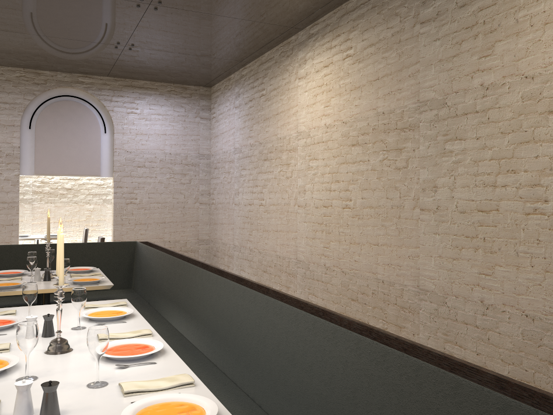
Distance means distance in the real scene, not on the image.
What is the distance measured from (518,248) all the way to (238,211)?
19.6 ft

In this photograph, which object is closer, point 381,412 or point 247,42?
point 381,412

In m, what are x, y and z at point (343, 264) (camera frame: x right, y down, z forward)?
(0.79, 0.68, 6.17)

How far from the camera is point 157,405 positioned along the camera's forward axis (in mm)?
1841

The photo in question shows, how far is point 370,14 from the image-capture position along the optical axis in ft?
18.5

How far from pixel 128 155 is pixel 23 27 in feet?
11.3

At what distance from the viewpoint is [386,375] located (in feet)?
5.86

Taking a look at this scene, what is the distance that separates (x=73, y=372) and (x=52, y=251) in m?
3.29

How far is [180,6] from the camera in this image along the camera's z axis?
6260 millimetres

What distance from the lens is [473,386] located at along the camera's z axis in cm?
144

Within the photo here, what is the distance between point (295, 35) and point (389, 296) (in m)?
3.97

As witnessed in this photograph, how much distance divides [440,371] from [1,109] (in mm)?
9608

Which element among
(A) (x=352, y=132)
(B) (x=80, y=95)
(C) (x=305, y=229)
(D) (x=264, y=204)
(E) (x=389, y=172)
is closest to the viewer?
(E) (x=389, y=172)

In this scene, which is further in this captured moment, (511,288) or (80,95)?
(80,95)

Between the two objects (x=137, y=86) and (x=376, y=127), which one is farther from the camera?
(x=137, y=86)

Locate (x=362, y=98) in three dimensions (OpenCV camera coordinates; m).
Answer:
(0.97, -1.22, 5.77)

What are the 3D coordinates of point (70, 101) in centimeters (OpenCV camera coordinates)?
(-388, -199, 975)

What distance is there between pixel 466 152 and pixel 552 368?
178 centimetres

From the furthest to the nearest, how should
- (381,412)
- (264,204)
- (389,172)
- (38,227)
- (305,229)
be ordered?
(38,227), (264,204), (305,229), (389,172), (381,412)

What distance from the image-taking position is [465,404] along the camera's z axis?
1.47 m

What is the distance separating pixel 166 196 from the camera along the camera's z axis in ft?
34.3

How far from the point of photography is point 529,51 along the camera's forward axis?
3.81 metres

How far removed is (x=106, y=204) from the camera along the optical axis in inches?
449
